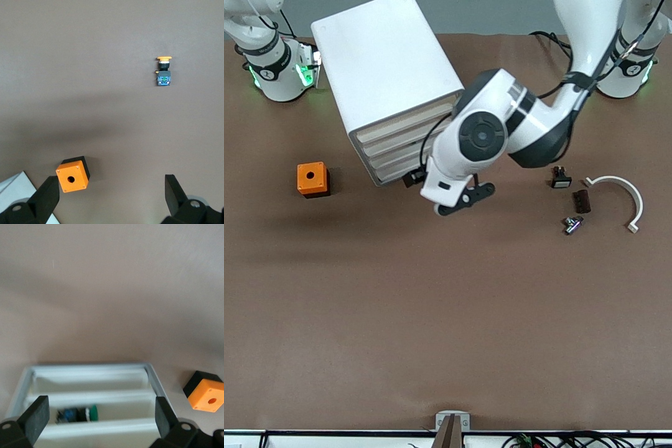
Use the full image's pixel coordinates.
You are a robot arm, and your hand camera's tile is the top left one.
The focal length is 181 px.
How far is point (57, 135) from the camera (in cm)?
56.5
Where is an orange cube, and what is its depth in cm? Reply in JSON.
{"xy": [72, 175], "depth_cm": 52.3}
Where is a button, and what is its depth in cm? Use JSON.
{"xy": [163, 71], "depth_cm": 48.8}
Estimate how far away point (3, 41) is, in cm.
50.5
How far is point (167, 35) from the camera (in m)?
0.491
